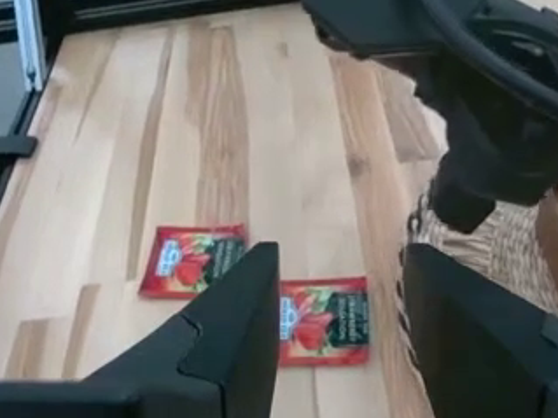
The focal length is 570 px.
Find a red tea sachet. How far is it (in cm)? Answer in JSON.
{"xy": [324, 303], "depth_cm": 40.4}
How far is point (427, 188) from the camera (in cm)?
46.6
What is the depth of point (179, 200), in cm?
49.5
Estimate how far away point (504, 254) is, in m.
0.415
